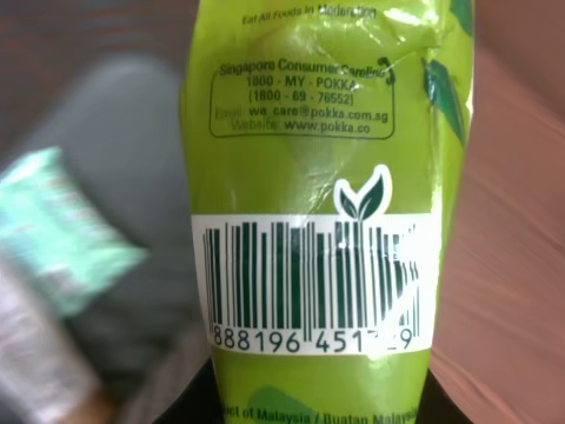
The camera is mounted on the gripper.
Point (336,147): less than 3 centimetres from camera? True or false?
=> false
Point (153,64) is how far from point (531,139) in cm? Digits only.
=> 47.6
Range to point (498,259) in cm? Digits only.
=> 45.9
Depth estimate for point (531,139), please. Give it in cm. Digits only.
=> 48.8
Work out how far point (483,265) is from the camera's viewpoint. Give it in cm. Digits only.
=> 45.5
